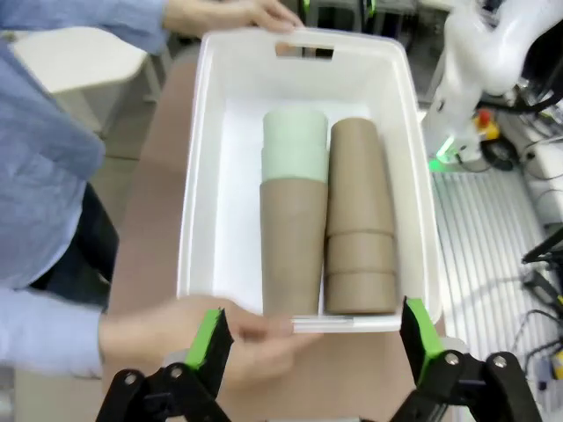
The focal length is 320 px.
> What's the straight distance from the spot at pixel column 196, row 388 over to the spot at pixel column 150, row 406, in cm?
About 1.8 centimeters.
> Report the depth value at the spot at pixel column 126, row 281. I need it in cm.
About 52.1 centimeters.
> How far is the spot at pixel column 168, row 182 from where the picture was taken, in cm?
About 64.0 centimeters.
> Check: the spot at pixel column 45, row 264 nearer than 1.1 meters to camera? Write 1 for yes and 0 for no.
1
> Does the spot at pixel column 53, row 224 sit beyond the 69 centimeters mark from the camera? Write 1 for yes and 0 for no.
0
